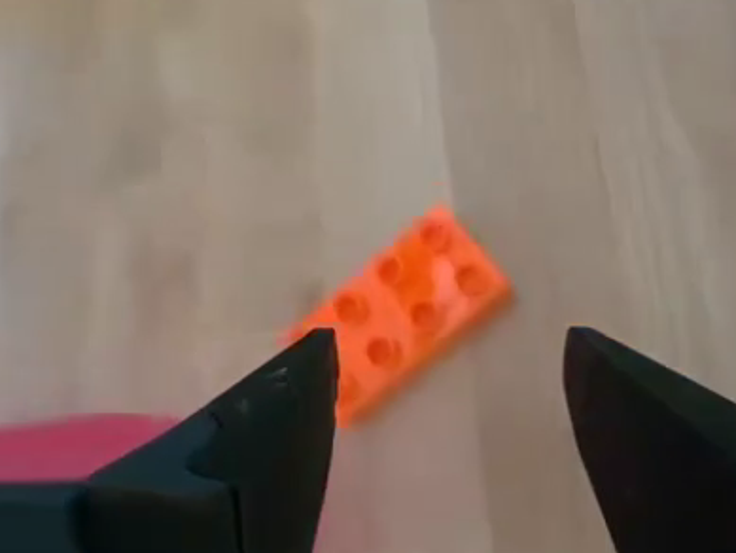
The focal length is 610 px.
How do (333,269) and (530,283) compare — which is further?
(333,269)

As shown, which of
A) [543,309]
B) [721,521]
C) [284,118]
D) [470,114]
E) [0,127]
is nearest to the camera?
[721,521]

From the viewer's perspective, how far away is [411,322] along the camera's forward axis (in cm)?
17.2

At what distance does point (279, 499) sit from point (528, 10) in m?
0.184

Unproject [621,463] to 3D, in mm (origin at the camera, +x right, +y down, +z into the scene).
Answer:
(36, 26, 85)

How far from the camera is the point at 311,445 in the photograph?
0.085 m

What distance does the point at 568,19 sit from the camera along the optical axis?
0.195 m

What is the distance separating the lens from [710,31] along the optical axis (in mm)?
180

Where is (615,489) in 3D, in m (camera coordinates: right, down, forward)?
(0.036, 0.031, 0.087)

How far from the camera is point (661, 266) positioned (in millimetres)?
172

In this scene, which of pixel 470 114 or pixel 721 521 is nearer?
pixel 721 521

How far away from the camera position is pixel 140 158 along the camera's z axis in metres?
0.239

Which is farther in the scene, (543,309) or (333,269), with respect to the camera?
(333,269)

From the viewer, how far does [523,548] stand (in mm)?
168

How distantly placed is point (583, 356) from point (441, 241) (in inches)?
3.19

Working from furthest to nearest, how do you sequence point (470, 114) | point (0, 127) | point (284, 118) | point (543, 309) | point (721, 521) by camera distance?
point (0, 127), point (284, 118), point (470, 114), point (543, 309), point (721, 521)

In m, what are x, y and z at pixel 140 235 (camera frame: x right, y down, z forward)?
(-0.084, -0.015, 0.231)

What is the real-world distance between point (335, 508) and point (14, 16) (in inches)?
10.10

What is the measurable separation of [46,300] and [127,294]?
0.122 ft

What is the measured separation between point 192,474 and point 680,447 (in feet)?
0.177

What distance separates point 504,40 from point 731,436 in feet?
0.549

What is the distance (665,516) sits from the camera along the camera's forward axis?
0.074 meters

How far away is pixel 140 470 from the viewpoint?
0.206ft
